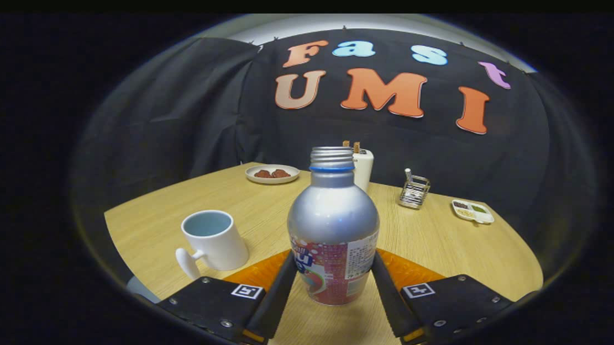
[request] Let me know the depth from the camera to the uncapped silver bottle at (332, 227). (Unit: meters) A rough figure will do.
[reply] 0.10 m
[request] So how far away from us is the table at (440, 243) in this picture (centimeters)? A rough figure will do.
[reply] 28 cm
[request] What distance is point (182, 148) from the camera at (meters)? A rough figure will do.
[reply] 0.82 m
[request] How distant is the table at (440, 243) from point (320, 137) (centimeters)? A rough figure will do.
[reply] 71 cm
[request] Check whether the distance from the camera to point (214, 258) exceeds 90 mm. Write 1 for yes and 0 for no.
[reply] 1
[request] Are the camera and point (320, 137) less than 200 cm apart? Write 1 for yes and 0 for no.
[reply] 1
